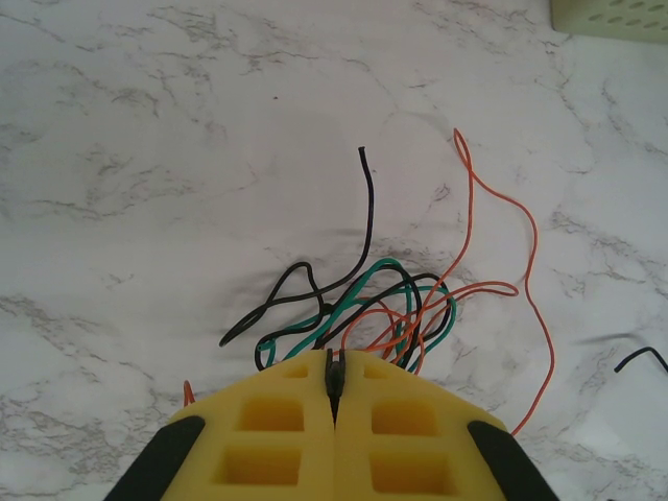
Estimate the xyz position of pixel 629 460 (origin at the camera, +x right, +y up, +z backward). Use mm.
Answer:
(202, -143, -274)

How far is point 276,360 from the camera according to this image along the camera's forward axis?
234 mm

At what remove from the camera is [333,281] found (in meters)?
0.243

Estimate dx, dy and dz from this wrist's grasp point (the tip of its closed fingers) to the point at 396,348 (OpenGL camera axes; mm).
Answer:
(37, -29, -150)

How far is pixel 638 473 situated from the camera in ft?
0.900

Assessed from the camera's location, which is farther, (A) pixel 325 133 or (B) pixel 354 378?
(A) pixel 325 133

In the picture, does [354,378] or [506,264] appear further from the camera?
[506,264]

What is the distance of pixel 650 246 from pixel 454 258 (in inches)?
6.05

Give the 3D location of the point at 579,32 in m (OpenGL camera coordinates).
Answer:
(0.174, 0.152, -0.283)

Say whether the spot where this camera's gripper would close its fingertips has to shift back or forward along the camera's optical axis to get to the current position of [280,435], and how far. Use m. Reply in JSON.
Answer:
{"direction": "back", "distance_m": 0.034}

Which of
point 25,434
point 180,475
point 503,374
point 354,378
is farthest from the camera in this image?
point 503,374

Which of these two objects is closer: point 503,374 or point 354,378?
point 354,378

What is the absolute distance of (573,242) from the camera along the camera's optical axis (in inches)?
10.88

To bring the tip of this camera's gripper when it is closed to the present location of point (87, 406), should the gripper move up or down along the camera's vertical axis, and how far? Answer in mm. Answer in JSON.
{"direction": "down", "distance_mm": 53}

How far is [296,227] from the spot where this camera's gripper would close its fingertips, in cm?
15.3

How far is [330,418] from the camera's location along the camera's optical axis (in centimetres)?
6.6

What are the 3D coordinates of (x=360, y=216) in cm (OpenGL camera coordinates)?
(1.7, 2.0, -24.8)

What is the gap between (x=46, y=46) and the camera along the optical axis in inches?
8.67

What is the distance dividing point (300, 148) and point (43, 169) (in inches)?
5.50

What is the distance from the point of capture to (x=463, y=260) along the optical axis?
0.852ft

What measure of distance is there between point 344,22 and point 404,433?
9.92 inches

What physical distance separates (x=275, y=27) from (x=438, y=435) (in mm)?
250

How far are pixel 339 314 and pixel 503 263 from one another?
0.114 m

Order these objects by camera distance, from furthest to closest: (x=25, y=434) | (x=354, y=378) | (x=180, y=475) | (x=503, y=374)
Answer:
1. (x=503, y=374)
2. (x=25, y=434)
3. (x=354, y=378)
4. (x=180, y=475)

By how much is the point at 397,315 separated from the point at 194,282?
0.118m

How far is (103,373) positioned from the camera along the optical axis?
21.5 centimetres

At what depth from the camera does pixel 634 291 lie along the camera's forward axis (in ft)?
0.930
